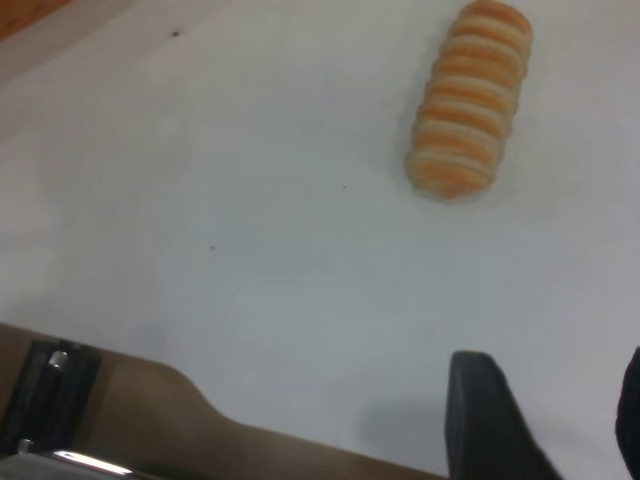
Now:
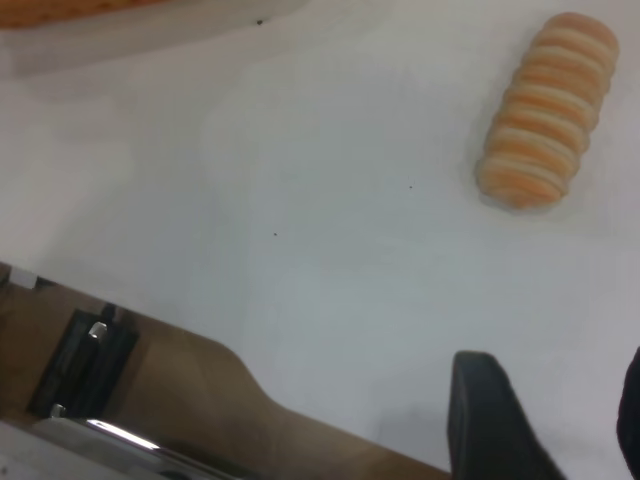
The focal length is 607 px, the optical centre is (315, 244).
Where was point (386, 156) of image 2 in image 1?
[317, 158]
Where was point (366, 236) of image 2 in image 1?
[304, 240]
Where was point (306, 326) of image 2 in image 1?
[252, 337]
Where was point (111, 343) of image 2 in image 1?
[73, 371]
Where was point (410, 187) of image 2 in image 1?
[343, 187]
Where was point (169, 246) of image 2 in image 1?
[104, 271]
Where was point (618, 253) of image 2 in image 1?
[550, 233]
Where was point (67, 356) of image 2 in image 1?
[29, 389]
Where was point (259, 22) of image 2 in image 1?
[175, 34]
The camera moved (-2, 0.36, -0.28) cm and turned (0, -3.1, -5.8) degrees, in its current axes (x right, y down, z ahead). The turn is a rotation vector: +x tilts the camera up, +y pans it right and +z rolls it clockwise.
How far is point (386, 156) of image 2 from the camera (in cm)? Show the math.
In image 1: (317, 158)
Lens distortion: small
Corrected for the turn = (317, 158) rotated by (0, 3.1, 5.8) degrees = (359, 160)
Parallax in x = 359 - 386 = -27 px
Pixels from centre = 359 - 315 = 44 px
Depth = (focal length * move right - pixels from centre * move ahead) / parallax = (607 * (-2) - 44 * (-0.28)) / (-27) = (-1214 - (-12.32)) / (-27) = -1201.68 / (-27) = 44.5 cm
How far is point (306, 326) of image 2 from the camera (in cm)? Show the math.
In image 1: (252, 337)
Lens distortion: small
Corrected for the turn = (252, 337) rotated by (0, 3.1, 5.8) degrees = (276, 331)
Parallax in x = 276 - 306 = -30 px
Pixels from centre = 276 - 315 = -39 px
Depth = (focal length * move right - pixels from centre * move ahead) / parallax = (607 * (-2) - (-39) * (-0.28)) / (-30) = (-1214 - 10.92) / (-30) = -1224.92 / (-30) = 40.8 cm
